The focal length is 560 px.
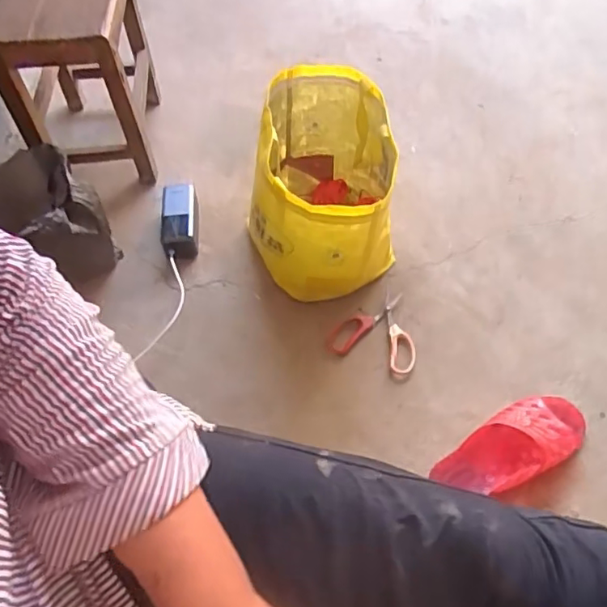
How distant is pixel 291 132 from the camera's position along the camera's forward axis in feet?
3.066

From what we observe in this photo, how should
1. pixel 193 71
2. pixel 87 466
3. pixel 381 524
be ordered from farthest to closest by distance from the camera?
1. pixel 193 71
2. pixel 381 524
3. pixel 87 466

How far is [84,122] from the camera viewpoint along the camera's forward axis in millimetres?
1173

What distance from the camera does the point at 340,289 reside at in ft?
2.833

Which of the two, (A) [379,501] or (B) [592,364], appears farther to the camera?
(B) [592,364]

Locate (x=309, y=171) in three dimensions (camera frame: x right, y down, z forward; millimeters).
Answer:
(12, -242, 1009)

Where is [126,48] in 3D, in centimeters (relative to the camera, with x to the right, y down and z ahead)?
(-36.8, -53.2, 113.9)

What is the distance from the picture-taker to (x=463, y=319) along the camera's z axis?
0.884m

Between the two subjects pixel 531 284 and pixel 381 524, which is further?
pixel 531 284

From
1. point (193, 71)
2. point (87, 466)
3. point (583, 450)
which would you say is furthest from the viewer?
point (193, 71)

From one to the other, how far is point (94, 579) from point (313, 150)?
76.5 cm

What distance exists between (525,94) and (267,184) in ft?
2.935

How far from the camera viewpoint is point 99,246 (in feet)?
2.770

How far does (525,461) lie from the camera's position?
2.443ft

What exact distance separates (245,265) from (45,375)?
2.111 ft

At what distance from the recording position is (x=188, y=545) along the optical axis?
0.314m

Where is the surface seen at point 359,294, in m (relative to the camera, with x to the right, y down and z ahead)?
(0.091, -0.016, 0.890)

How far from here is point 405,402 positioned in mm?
815

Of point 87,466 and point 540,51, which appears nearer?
point 87,466

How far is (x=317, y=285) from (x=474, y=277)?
27.6 cm

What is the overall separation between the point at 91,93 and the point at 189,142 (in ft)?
1.131

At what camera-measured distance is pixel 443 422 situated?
793 millimetres

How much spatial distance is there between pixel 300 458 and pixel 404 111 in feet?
2.982
